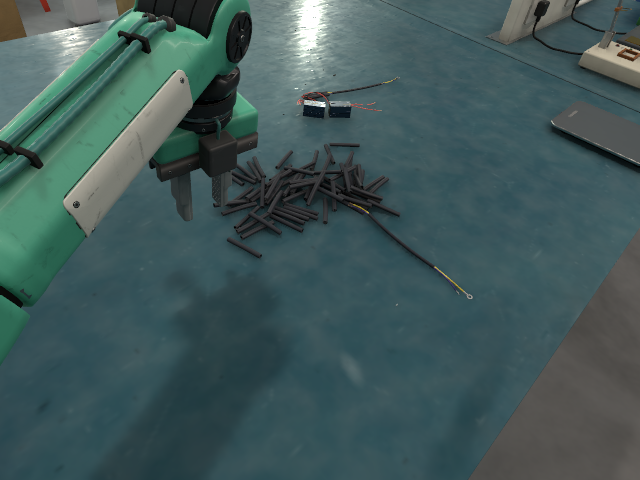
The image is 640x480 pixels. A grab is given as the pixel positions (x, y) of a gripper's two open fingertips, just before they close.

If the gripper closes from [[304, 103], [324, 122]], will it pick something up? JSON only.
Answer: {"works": true}

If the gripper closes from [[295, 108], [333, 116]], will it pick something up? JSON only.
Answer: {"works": false, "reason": "blocked"}

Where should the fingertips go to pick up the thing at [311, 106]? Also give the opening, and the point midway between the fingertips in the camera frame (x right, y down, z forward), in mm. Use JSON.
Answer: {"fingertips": [[294, 116], [329, 106]], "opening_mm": 87, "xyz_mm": [-15, -258, 919]}

